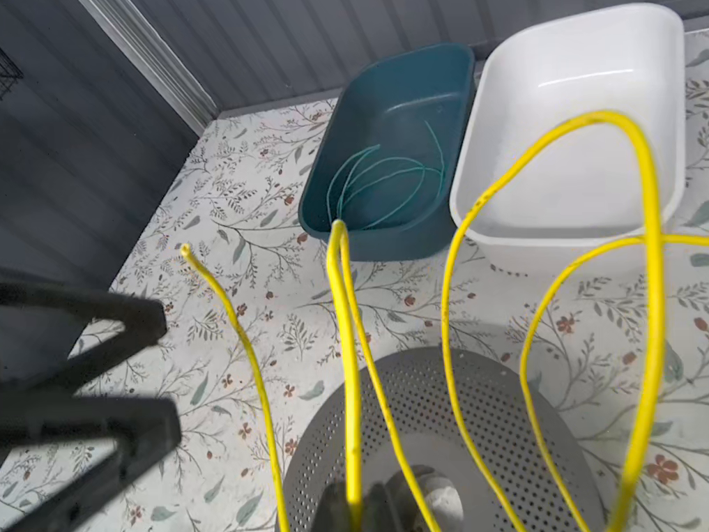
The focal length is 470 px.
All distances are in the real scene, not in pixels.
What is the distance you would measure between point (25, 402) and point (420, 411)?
240mm

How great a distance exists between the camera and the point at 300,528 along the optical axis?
31.0cm

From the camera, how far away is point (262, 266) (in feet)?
1.853

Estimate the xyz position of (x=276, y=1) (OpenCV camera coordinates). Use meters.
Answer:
(-0.109, -0.344, 0.635)

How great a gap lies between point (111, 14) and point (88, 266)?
37.1 centimetres

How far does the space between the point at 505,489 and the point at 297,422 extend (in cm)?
21.5

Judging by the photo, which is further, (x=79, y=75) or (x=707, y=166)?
(x=79, y=75)

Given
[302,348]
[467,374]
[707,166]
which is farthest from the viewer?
[302,348]

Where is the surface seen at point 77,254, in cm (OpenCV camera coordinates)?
(-42.3, -1.7, 71.8)

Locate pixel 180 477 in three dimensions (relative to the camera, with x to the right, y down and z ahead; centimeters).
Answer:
(-16.8, 19.0, 46.2)

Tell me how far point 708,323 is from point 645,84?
0.229 metres

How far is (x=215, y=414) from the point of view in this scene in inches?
19.03

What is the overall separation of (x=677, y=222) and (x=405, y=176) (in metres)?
0.261

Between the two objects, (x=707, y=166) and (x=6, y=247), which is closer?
(x=707, y=166)

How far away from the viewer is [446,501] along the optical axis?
13.38 inches

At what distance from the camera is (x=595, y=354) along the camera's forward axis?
1.124ft

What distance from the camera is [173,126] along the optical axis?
33.14 inches

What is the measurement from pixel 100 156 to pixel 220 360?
425 millimetres

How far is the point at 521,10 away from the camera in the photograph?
0.530 meters

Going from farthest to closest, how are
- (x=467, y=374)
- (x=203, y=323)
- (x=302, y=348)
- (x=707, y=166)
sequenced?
(x=203, y=323) → (x=302, y=348) → (x=707, y=166) → (x=467, y=374)

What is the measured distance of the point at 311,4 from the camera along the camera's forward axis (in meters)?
0.622

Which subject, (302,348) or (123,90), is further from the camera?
(123,90)

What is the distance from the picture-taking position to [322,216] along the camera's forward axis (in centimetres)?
50.0
